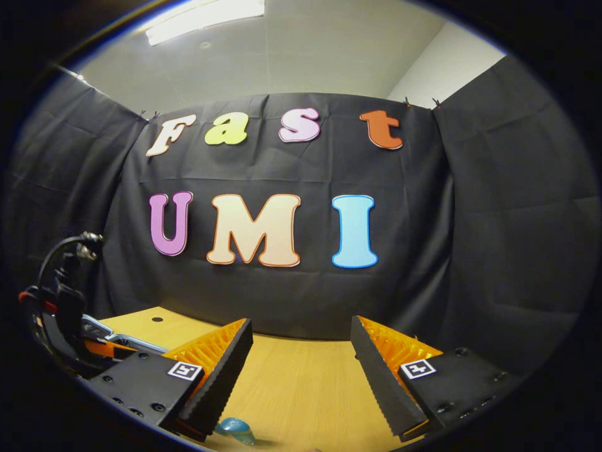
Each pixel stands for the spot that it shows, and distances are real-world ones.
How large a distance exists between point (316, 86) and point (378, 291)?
2576mm

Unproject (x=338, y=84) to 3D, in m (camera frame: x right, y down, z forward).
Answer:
(0.454, -1.961, 1.857)

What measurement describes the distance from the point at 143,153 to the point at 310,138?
101.3 centimetres

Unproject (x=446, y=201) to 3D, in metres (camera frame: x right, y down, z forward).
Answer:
(0.660, -0.133, 0.738)

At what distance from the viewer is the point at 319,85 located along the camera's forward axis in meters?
1.92

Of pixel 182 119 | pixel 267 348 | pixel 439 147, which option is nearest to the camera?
pixel 267 348

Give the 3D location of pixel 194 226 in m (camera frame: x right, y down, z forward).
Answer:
(-0.459, 0.002, 0.783)

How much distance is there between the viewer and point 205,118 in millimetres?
922

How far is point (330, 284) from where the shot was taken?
727 mm

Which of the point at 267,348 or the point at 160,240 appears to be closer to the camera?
the point at 267,348

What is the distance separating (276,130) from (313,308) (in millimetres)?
917

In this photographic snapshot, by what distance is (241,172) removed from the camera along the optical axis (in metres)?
0.83

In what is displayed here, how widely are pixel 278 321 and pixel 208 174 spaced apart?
774mm

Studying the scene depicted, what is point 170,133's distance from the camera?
0.91m

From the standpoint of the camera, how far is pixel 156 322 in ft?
1.96

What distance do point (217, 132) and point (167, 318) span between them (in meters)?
1.05

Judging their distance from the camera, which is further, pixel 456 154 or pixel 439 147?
pixel 439 147

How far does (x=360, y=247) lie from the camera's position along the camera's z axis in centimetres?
74.1

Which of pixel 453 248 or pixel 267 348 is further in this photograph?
pixel 453 248

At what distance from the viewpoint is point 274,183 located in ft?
2.70

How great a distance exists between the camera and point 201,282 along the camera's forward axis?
752mm

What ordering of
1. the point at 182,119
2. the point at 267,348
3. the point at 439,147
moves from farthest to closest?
the point at 182,119
the point at 439,147
the point at 267,348

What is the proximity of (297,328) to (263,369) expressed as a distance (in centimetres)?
26.8
